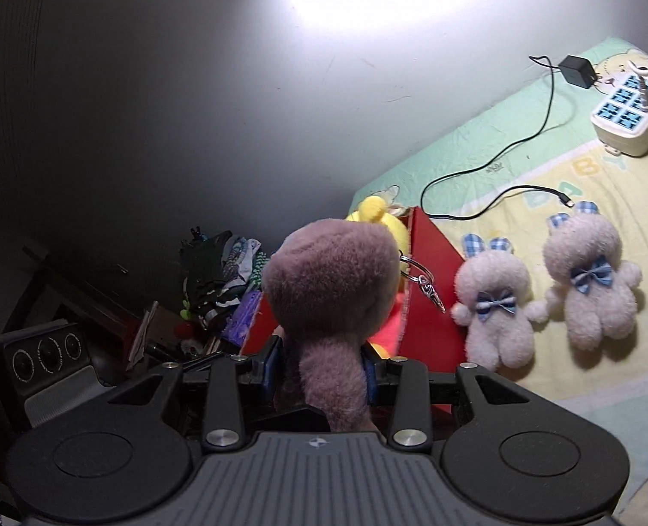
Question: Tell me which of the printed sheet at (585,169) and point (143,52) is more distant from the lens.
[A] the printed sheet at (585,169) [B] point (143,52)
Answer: [B]

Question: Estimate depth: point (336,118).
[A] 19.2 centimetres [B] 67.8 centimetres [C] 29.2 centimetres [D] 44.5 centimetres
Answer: [B]

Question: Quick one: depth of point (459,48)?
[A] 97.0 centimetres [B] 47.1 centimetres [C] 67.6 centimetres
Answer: [B]

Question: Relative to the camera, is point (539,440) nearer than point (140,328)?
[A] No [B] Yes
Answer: [B]

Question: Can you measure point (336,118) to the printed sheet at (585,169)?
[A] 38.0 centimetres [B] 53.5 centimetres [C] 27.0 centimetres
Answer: [B]

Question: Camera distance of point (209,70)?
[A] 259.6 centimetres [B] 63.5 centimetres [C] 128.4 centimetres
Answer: [B]

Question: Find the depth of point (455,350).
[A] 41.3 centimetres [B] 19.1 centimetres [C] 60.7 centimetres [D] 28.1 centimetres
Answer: [D]

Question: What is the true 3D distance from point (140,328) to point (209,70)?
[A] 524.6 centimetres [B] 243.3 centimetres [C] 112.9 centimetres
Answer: [C]

